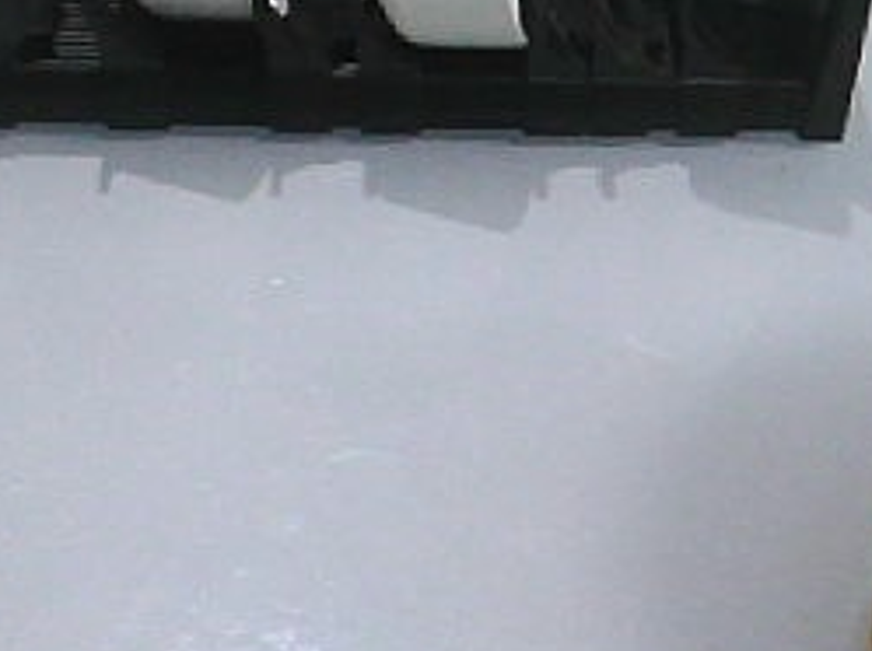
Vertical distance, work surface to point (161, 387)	0 centimeters
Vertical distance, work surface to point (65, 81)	2 centimeters
